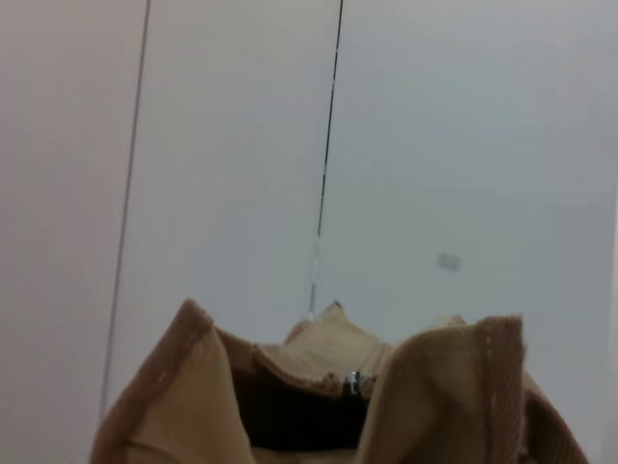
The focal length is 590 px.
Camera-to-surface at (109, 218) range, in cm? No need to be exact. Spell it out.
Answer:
Fifty-three centimetres.
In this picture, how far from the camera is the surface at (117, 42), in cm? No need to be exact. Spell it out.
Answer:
Fifty-three centimetres.
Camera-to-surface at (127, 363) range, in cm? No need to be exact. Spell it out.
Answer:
Fifty-five centimetres.
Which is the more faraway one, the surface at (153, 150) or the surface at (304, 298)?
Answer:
The surface at (304, 298).
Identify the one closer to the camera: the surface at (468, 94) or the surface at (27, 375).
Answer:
The surface at (27, 375).
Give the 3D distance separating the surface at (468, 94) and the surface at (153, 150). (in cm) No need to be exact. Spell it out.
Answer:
Forty-seven centimetres.
